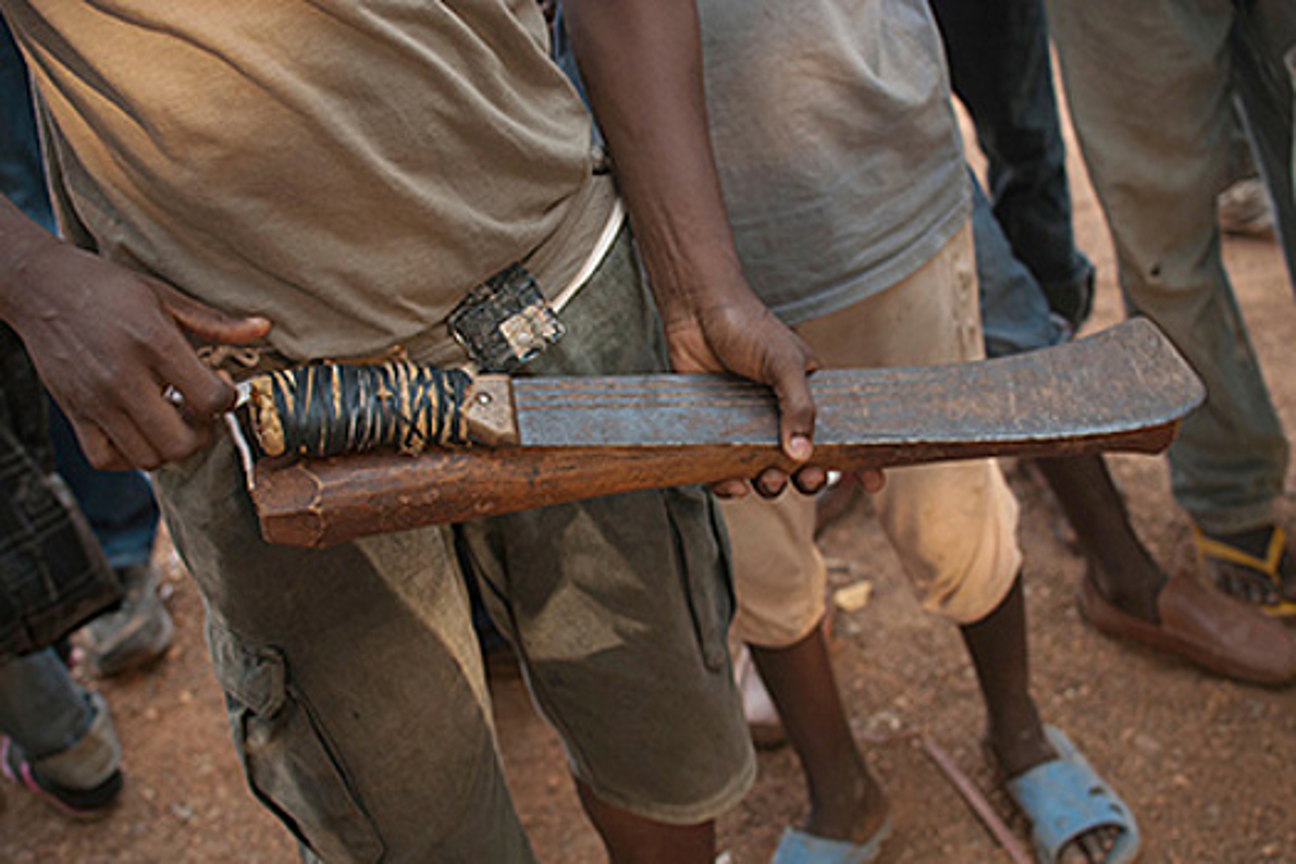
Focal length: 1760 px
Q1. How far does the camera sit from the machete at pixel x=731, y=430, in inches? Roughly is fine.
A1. 41 in from the camera.

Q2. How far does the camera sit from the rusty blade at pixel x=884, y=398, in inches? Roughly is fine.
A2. 43 in from the camera.

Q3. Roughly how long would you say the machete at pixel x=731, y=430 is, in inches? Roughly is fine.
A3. Probably 22 in.

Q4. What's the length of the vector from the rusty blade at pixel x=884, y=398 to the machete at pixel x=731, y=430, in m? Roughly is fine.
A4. It comes to 0.10 m.

